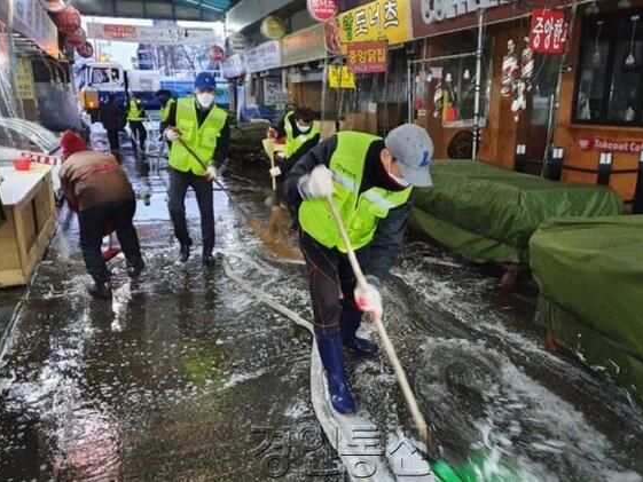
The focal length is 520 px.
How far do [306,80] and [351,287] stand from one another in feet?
48.5

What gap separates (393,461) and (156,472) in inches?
43.2

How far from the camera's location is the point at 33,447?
8.30 feet

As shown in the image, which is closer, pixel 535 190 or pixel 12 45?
pixel 535 190

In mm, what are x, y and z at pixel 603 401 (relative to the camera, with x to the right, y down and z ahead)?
(1587, 903, 2916)

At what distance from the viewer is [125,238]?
451cm

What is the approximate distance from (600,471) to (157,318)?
3041mm

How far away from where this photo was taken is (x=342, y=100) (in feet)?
44.5

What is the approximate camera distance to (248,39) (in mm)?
25863

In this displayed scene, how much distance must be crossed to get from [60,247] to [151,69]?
3772 centimetres

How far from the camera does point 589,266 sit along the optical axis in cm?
271

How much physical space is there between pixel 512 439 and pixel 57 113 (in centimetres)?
1582

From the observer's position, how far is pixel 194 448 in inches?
99.3

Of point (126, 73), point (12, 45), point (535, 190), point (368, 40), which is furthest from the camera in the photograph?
point (126, 73)

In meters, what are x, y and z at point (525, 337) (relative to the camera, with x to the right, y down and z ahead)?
(1.46, 0.69, 3.70)

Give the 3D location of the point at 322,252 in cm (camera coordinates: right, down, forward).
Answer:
(1, 6, 279)

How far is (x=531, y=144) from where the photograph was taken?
8027 mm

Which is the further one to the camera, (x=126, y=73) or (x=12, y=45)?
(x=126, y=73)

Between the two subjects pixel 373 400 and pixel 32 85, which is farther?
pixel 32 85

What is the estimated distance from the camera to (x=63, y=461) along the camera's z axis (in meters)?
2.43

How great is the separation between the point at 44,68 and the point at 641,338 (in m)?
16.6

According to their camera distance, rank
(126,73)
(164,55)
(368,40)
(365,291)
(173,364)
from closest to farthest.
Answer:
(365,291) < (173,364) < (368,40) < (126,73) < (164,55)

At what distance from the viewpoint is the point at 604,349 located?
2779mm
